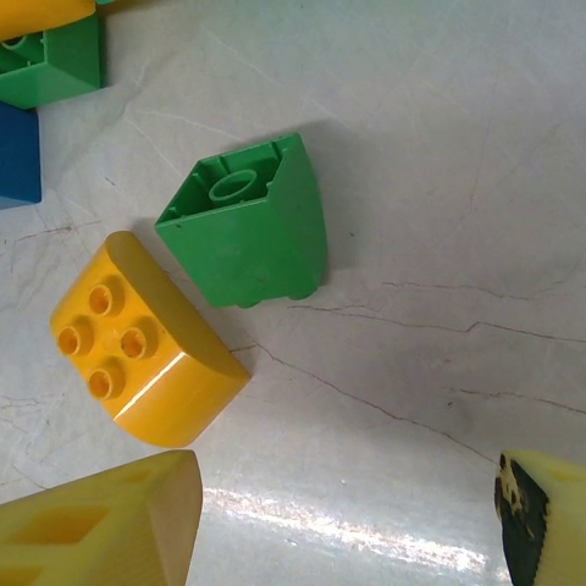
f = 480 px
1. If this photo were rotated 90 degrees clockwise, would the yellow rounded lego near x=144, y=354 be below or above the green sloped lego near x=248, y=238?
above
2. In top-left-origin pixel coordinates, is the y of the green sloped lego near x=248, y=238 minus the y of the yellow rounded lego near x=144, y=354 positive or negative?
negative
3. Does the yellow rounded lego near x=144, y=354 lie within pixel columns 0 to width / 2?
yes
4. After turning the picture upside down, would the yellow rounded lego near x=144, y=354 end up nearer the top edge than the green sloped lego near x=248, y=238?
yes
